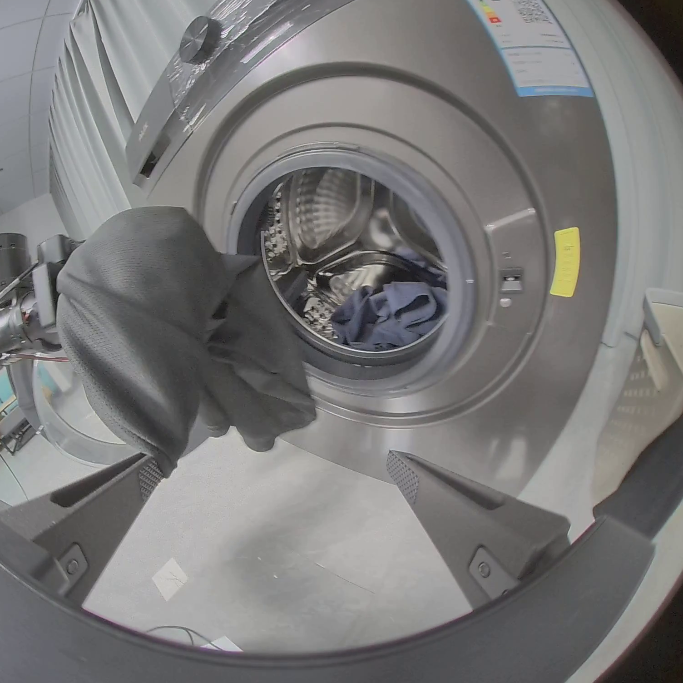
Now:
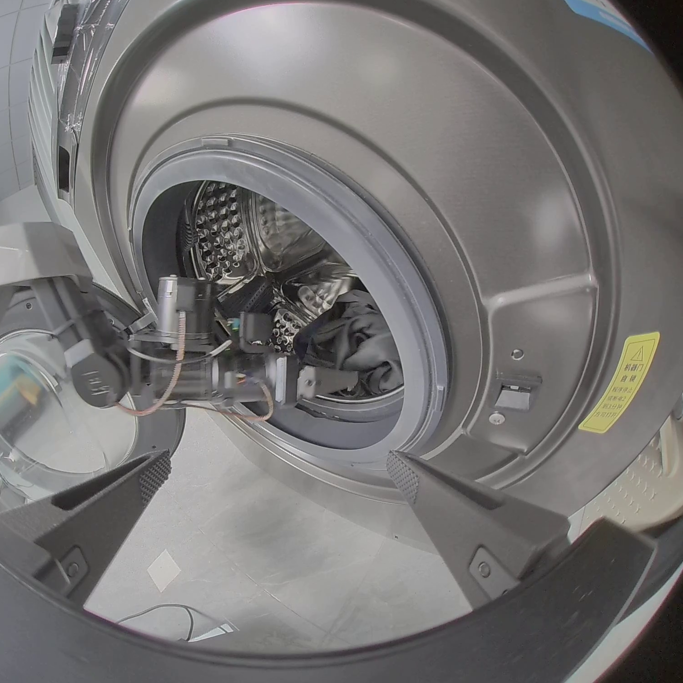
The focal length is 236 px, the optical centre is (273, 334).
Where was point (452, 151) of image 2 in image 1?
[463, 160]
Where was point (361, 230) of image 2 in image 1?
[425, 195]
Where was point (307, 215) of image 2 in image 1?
[397, 187]
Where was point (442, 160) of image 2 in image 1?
[459, 164]
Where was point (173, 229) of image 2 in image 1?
[260, 208]
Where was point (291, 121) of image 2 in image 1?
[390, 141]
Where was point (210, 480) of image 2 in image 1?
[241, 463]
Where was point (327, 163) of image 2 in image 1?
[408, 163]
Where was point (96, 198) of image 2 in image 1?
[195, 178]
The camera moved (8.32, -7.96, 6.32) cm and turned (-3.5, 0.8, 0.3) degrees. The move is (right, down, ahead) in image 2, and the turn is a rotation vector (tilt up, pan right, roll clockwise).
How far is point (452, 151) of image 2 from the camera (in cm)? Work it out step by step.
In image 1: (463, 160)
Lens distortion: too large to triangulate
Depth ~ 4.7 cm
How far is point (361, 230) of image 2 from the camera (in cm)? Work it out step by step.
In image 1: (425, 195)
Lens distortion: too large to triangulate
Depth ~ 7.9 cm
